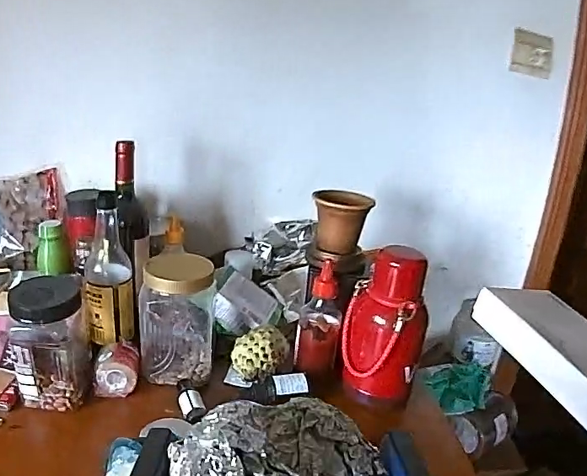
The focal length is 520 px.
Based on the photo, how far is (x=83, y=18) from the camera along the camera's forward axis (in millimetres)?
711

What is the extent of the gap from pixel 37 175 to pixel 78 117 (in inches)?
4.67

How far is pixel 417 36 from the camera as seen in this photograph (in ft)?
2.62

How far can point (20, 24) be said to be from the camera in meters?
0.69

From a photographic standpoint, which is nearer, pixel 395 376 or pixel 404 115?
pixel 395 376

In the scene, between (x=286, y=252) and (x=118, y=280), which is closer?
(x=118, y=280)

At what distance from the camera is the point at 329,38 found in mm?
785

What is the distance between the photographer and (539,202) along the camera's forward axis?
94.2cm

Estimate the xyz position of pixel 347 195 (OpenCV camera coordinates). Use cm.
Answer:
(7.4, -5.9, 70.7)

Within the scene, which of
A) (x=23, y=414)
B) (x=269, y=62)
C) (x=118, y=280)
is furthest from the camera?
(x=269, y=62)

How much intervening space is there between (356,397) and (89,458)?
33.3 cm

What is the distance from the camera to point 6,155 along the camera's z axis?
762 millimetres

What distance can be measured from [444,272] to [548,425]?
1.13 metres

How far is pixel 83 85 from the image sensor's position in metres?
0.75

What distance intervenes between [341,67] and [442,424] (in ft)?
1.82

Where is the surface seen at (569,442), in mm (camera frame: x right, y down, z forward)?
(1013, 704, 1586)

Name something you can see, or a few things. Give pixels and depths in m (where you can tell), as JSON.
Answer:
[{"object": "teal wrapper", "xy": [123, 455]}, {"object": "red flask", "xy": [387, 323], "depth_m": 0.592}]

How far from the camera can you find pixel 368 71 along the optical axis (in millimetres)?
812
